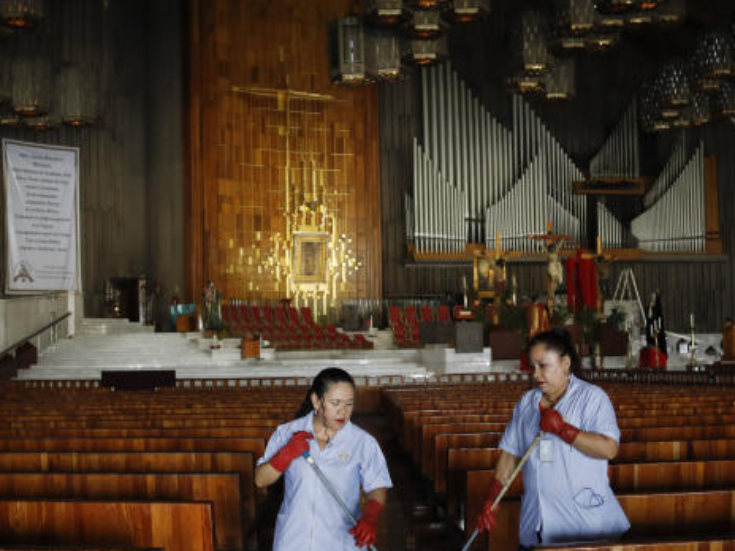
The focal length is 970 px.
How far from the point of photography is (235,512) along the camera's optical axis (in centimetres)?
369

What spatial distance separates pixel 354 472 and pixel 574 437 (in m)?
0.70

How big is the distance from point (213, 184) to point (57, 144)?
3.18m

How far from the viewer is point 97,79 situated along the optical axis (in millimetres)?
19907

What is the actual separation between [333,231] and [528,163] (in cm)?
497

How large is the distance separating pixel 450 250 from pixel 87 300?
25.8ft

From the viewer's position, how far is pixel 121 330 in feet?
60.7

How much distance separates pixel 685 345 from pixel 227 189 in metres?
10.1

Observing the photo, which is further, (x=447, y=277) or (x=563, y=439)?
(x=447, y=277)

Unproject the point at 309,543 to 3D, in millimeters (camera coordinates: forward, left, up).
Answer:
(2936, 179, -827)

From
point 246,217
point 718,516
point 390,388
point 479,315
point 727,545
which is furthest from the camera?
point 246,217

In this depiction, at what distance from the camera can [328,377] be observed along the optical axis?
2989 millimetres

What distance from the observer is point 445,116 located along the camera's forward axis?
22235 mm

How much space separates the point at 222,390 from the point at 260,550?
5.87m

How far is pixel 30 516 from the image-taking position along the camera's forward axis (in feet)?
9.99

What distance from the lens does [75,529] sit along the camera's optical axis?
301cm

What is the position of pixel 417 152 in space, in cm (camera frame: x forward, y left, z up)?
(2187, -110, 274)

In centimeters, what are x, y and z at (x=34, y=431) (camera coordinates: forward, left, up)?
(538, 190, -89)

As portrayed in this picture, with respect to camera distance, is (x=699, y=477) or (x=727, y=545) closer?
(x=727, y=545)

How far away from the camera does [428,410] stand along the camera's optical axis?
667 centimetres

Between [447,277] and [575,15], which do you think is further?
[447,277]

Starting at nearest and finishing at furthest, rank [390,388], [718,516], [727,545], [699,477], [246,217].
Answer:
[727,545] → [718,516] → [699,477] → [390,388] → [246,217]

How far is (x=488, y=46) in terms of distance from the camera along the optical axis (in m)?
23.1
